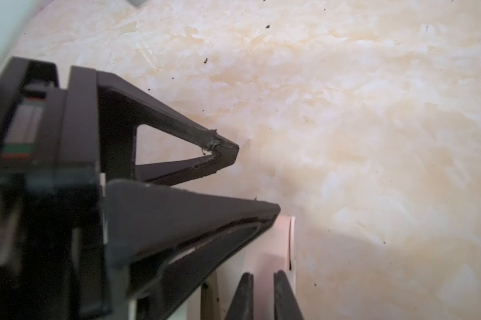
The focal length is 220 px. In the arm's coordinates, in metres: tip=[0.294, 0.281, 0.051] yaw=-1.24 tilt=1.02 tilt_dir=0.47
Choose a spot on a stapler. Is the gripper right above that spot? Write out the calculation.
Stapler: at (281, 237)
Spot straight below the gripper: (261, 284)
Error right in the image ≈ 0.007 m
Error up in the image ≈ 0.022 m
Image right, in the arm's axes = (cos(yaw), sin(yaw)) = (cos(-1.24), sin(-1.24)) = (0.325, -0.946)
Image up, in the arm's axes = (-sin(yaw), cos(yaw)) = (0.946, 0.325)
Move = error right × image right + error up × image up = 0.007 × (0.325, -0.946) + 0.022 × (0.946, 0.325) = (0.023, 0.001) m
New position = tip + move = (0.294, 0.281) + (0.023, 0.001) = (0.317, 0.282) m
Length of the move = √(0.023² + 0.001²) = 0.023 m
Lined up (within 0.02 m)? 0.023 ≥ 0.02, so no
